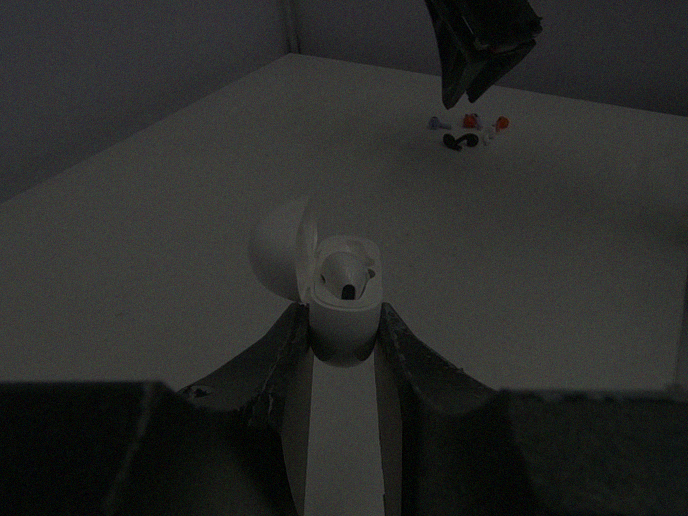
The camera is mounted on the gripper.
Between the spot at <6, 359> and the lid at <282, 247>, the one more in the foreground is the lid at <282, 247>.
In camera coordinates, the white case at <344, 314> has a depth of 0.111 m.
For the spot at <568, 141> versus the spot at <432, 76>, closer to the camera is the spot at <568, 141>.
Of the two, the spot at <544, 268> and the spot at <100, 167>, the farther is the spot at <100, 167>.
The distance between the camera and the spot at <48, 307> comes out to 0.383 m.
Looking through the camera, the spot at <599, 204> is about 0.438 m away.
